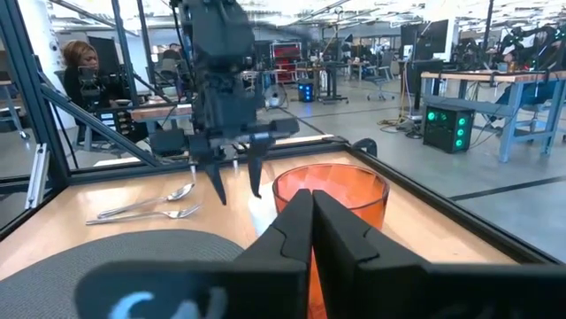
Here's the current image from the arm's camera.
Query: With respect to the gripper, is the round grey placemat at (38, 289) located on the left or on the right?
A. right B. left
Result: B. left
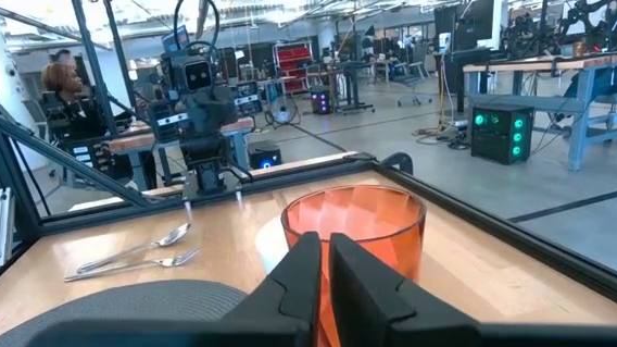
Query: With respect to the gripper, is the orange tumbler located on the left or on the right?
A. left B. right
Result: B. right
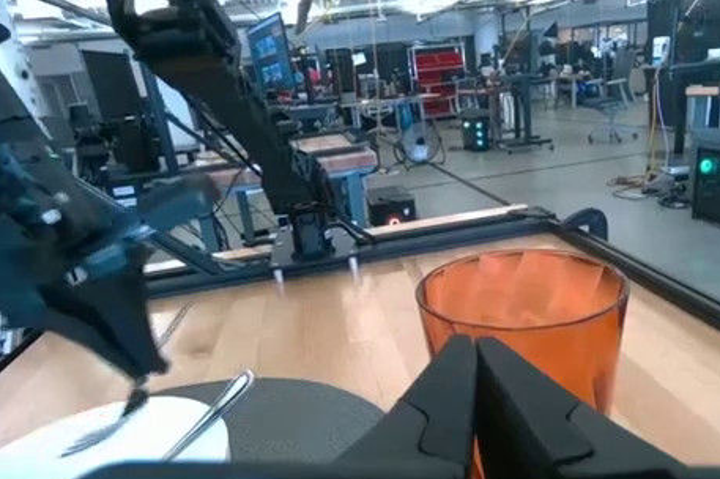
Query: With respect to the gripper, is the round grey placemat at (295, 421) located on the left or on the right?
A. left B. right
Result: A. left
